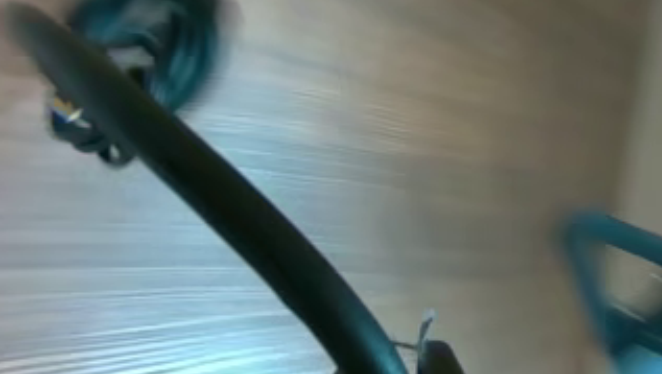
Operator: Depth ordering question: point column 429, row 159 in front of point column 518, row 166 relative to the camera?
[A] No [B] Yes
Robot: B
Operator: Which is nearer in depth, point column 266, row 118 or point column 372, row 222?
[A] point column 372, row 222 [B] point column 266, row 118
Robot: B
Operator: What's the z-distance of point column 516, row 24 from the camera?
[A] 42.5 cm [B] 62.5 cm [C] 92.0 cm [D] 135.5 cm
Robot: B
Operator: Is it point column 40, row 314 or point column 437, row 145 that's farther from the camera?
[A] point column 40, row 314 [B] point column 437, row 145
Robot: B
